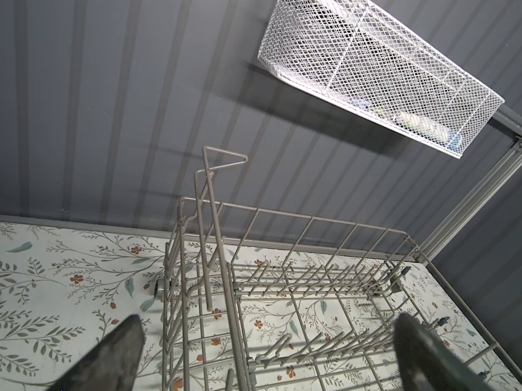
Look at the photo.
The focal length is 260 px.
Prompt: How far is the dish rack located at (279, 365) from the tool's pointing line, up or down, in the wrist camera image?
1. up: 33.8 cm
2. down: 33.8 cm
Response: 2.

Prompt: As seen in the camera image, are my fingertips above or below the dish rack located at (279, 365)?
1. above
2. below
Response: 1.

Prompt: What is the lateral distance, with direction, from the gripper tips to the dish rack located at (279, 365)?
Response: right: 1.9 cm

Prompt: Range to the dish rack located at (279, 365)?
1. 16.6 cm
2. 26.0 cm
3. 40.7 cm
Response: 3.

